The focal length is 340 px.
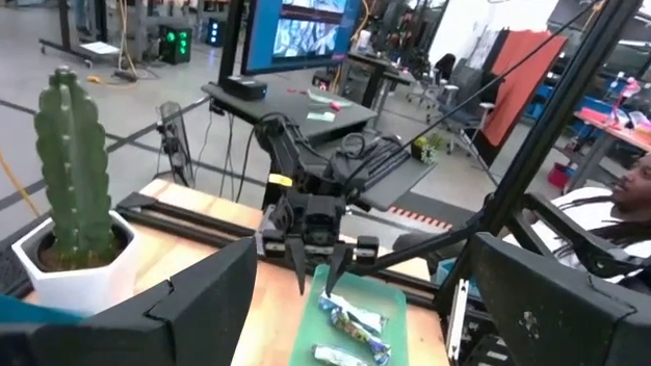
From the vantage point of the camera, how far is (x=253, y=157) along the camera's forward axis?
292.3 cm

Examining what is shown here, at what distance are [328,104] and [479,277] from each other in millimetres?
1385

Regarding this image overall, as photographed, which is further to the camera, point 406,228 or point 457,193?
point 457,193

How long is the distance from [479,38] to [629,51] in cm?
199.7

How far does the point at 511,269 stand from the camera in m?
0.084

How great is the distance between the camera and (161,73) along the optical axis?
13.712 feet

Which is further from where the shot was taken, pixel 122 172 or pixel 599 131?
pixel 599 131

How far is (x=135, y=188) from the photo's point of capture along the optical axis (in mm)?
2120

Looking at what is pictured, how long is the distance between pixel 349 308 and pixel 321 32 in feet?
3.492

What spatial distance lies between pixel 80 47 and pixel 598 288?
487.3 cm

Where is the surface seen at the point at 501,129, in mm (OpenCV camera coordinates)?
(1908, -579, 3603)

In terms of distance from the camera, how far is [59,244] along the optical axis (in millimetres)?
446

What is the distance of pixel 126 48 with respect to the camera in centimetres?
387.5

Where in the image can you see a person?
[634,204]

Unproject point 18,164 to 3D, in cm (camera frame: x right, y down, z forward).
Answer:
(-184.6, -10.9, 202.8)

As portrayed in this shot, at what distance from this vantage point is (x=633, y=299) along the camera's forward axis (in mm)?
62

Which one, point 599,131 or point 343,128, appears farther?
point 599,131

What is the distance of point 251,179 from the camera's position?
2610mm
